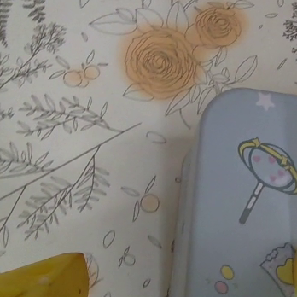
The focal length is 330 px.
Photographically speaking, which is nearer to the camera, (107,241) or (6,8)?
(107,241)

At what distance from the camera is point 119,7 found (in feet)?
0.628

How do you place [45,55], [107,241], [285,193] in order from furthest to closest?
1. [45,55]
2. [107,241]
3. [285,193]

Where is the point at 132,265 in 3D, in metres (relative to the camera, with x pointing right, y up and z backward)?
(-0.007, -0.056, -0.160)

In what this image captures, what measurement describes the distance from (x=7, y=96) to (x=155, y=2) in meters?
0.096

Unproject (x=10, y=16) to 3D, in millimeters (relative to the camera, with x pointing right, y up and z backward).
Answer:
(-75, 72, -188)

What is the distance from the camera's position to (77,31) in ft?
0.615

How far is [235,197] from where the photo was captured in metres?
0.095

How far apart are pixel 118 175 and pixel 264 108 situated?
8.9 centimetres

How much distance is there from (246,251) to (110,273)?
8.6cm

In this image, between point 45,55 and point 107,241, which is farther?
point 45,55

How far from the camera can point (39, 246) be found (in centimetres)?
16.2

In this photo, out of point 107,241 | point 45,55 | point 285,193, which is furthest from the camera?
point 45,55

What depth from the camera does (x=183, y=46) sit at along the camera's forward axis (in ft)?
0.613

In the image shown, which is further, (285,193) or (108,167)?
(108,167)

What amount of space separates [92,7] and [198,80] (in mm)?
73

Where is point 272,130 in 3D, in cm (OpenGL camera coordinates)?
(3.9, 0.5, -10.1)

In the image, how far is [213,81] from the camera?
0.599 ft

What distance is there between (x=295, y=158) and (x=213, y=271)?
42mm

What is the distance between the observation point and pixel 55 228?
164 millimetres

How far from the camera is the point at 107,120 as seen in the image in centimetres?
17.6

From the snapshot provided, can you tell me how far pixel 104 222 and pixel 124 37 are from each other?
0.101 m

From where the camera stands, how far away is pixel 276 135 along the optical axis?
10.0 cm
